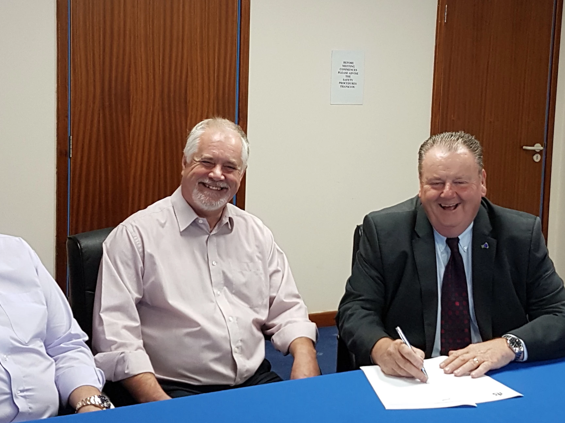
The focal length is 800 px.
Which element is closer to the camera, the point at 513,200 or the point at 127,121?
the point at 127,121

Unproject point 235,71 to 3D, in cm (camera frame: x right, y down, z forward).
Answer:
(-25, -75, 431)

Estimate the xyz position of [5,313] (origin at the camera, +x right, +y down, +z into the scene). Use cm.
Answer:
(-69, 25, 208)

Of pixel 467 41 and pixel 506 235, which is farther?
pixel 467 41

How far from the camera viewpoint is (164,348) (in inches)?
96.9

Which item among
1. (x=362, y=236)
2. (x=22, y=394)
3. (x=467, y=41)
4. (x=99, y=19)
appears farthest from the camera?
(x=467, y=41)

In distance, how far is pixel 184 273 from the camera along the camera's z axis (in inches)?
98.0

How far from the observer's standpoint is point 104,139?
13.4 feet

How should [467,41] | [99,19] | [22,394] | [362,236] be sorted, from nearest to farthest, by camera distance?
1. [22,394]
2. [362,236]
3. [99,19]
4. [467,41]

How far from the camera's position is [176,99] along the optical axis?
420 cm

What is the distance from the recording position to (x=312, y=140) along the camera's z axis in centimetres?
456

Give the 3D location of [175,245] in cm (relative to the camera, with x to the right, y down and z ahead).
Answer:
(-32, 10, 250)

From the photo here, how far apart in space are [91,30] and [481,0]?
7.82 feet

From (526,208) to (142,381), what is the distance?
3.64m

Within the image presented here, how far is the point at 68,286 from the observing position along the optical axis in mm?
2602

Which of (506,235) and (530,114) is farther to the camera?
(530,114)

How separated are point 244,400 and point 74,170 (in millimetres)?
2524

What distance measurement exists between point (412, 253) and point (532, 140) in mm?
3225

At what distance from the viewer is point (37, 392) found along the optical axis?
2.08 metres

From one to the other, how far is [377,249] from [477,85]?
2924mm

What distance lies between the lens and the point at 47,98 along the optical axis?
12.9ft

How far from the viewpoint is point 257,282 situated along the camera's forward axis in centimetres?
258

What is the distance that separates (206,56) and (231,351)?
7.08 ft
